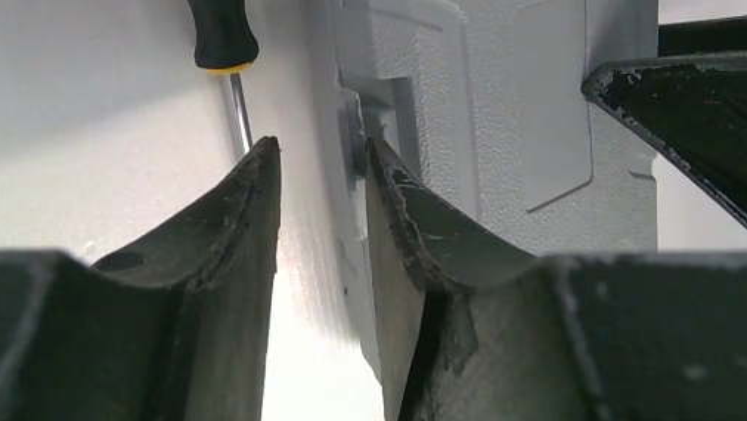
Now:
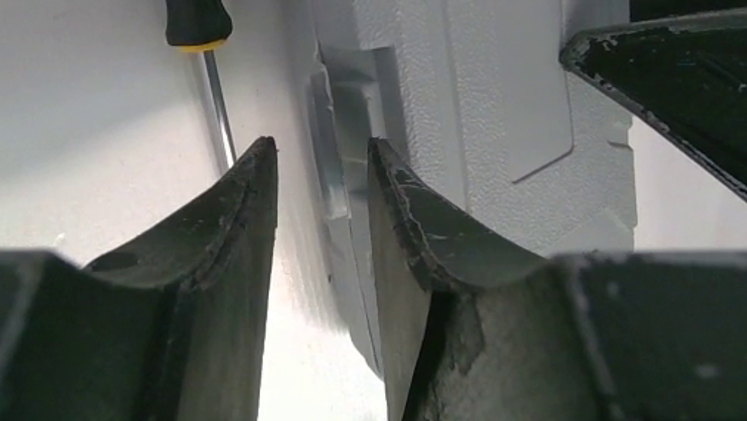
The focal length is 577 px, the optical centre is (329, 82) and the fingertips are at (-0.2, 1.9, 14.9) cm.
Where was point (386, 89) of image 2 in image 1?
[402, 117]
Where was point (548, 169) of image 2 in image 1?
[565, 198]
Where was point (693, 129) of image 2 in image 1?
[715, 168]
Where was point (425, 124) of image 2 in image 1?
[440, 154]
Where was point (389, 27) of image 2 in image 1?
[406, 58]
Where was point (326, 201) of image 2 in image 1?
[354, 224]
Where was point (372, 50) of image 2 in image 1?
[390, 80]
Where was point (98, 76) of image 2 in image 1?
[129, 91]
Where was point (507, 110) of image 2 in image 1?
[524, 140]
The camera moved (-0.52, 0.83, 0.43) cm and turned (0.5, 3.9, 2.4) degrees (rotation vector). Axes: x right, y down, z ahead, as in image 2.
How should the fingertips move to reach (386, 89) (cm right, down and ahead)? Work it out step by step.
In image 1: (402, 117)
Lens distortion: small
Corrected for the turn = (402, 117) rotated by (-0.5, -3.9, -2.4) degrees = (364, 120)
Disparity in y = 120 - 89 = 31 px
Pixels from centre = 120 - 82 = 38 px
Depth = (focal length · move down - pixels from centre · move ahead) / disparity = (577 · 0.83 - 38 · 0.43) / 31 = (478.91 - 16.34) / 31 = 462.57 / 31 = 14.9 cm
Right of the camera = (x - centre x) · depth / focal length = (386 - 329) · 14.9 / 577 = 1.5 cm
Down from the camera = (y - centre y) · depth / focal length = (89 - 82) · 14.9 / 577 = 0.2 cm
From the fingertips = (right, down, depth) - fingertips = (1.5, 0.2, 14.9) - (-0.2, 1.9, 14.9) = (1.7, -1.7, 0.0) cm
Between the fingers? maybe
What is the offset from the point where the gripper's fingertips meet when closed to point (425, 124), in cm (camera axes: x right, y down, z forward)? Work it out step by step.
In image 1: (440, 154)
Lens distortion: small
Corrected for the turn = (440, 154) rotated by (-0.5, -3.9, -2.4) degrees = (403, 154)
Disparity in y = 154 - 124 = 30 px
Pixels from centre = 154 - 82 = 72 px
Depth = (focal length · move down - pixels from centre · move ahead) / disparity = (577 · 0.83 - 72 · 0.43) / 30 = (478.91 - 30.96) / 30 = 447.95 / 30 = 14.9 cm
Right of the camera = (x - centre x) · depth / focal length = (425 - 329) · 14.9 / 577 = 2.5 cm
Down from the camera = (y - centre y) · depth / focal length = (124 - 82) · 14.9 / 577 = 1.1 cm
From the fingertips = (right, down, depth) - fingertips = (2.5, 1.1, 14.9) - (-0.2, 1.9, 14.9) = (2.7, -0.8, 0.0) cm
Between the fingers? maybe
